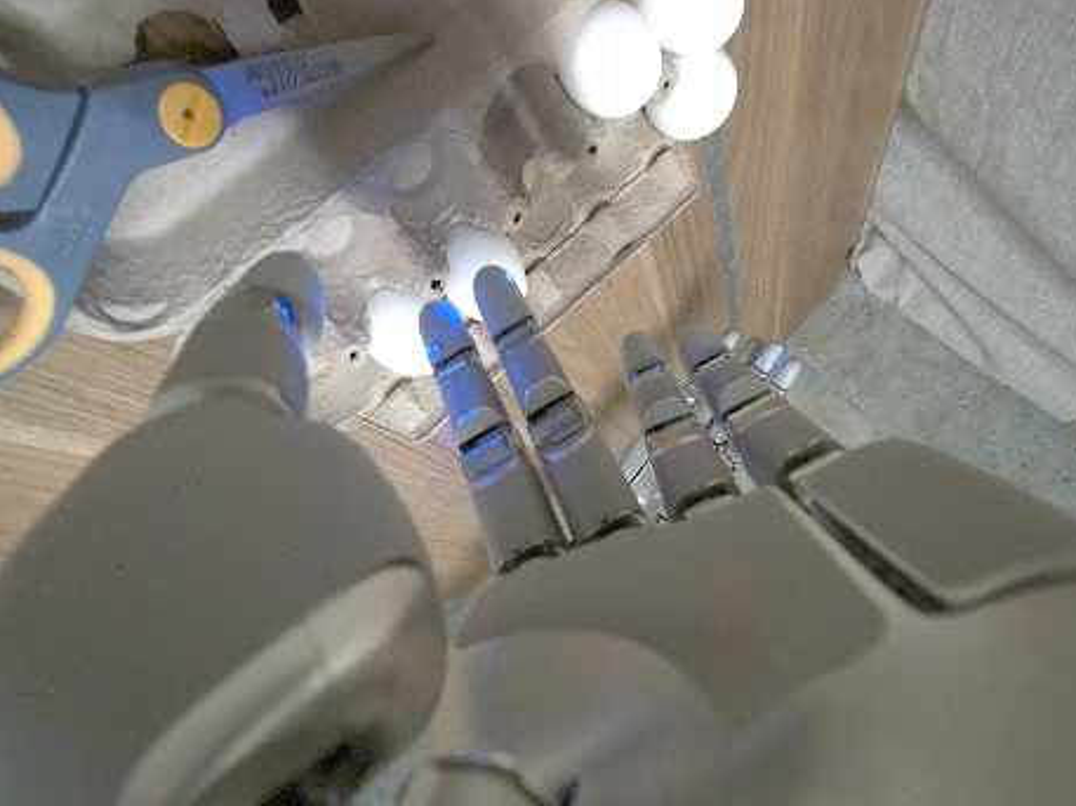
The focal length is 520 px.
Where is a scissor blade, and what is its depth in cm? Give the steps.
Location: (271, 78)
Endpoints: (221, 95), (392, 35)
Size in the image = sqrt((392 - 221)**2 + (95 - 35)**2) = 181 px
Actual size ~ 6.3 cm
Distance from the camera = focal length * actual size / size in the image = 520 * 6.3 / 181 = 18.1 cm
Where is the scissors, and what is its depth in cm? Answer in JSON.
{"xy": [1, 201], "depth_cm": 13.2}
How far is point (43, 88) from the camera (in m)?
0.127
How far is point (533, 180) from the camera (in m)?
0.259
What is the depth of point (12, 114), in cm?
12.5
